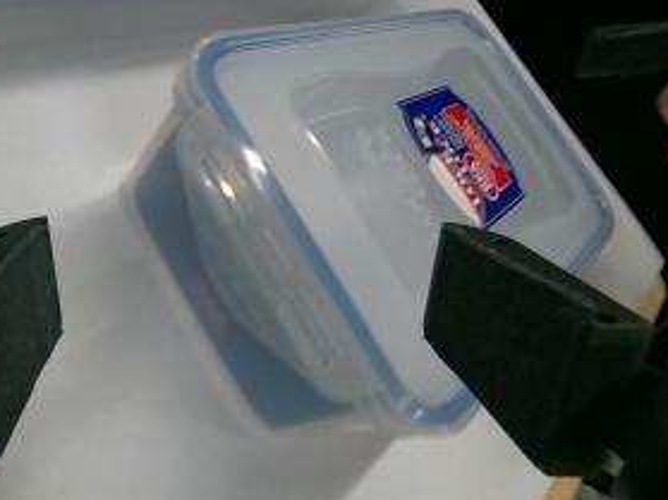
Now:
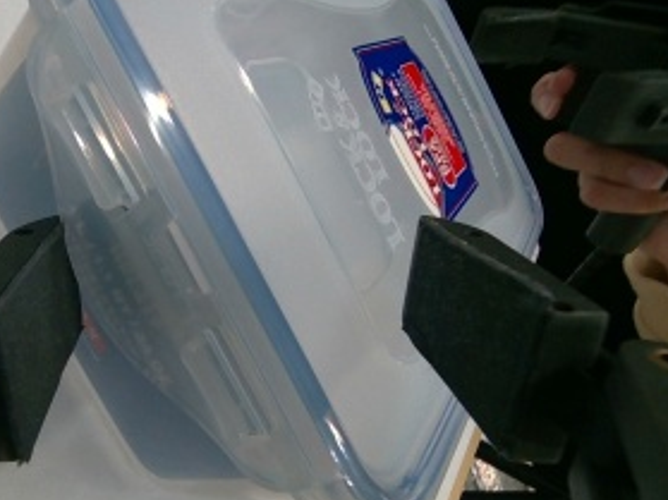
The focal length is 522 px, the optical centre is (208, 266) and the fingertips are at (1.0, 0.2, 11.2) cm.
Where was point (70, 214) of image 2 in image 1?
[202, 232]
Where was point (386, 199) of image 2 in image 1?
[426, 210]
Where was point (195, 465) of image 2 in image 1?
[296, 407]
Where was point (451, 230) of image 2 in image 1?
[477, 238]
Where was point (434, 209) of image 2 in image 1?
[474, 217]
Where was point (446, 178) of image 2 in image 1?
[488, 192]
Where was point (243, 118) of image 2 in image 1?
[311, 162]
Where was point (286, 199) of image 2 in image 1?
[343, 212]
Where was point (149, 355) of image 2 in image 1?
[258, 322]
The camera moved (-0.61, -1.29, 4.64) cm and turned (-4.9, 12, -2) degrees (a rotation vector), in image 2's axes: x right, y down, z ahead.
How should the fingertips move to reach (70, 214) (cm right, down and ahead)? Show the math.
In image 1: (202, 232)
Lens distortion: small
Corrected for the turn = (202, 232) rotated by (4.9, -12, 2) degrees = (92, 183)
Shift in y = 183 - 214 = -31 px
Pixels from centre = 183 - 266 = -83 px
Depth = (focal length * move down - pixels from centre * move ahead) / shift = (522 * (-1.29) - (-83) * 4.64) / (-31) = (-673.38 - (-385.12)) / (-31) = -288.26 / (-31) = 9.3 cm
Right of the camera = (x - centre x) * depth / focal length = (70 - 208) * 9.3 / 522 = -2.5 cm
Down from the camera = (y - centre y) * depth / focal length = (214 - 266) * 9.3 / 522 = -0.9 cm
From the fingertips = (right, down, depth) - fingertips = (-2.5, -0.9, 9.3) - (1.0, 0.2, 11.2) = (-3.5, -1.1, -1.9) cm
Between the fingers? maybe
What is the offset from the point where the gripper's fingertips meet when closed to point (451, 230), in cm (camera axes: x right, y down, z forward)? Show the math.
In image 1: (477, 238)
Lens distortion: small
Corrected for the turn = (477, 238) rotated by (4.9, -12, 2) degrees = (353, 204)
Shift in x = 353 - 451 = -98 px
Pixels from centre = 353 - 208 = 145 px
Depth = (focal length * move right - pixels from centre * move ahead) / shift = (522 * (-0.61) - 145 * 4.64) / (-98) = (-318.42 - 672.8) / (-98) = -991.22 / (-98) = 10.1 cm
Right of the camera = (x - centre x) * depth / focal length = (451 - 208) * 10.1 / 522 = 4.7 cm
Down from the camera = (y - centre y) * depth / focal length = (230 - 266) * 10.1 / 522 = -0.7 cm
From the fingertips = (right, down, depth) - fingertips = (4.7, -0.7, 10.1) - (1.0, 0.2, 11.2) = (3.7, -0.9, -1.1) cm
Between the fingers? maybe
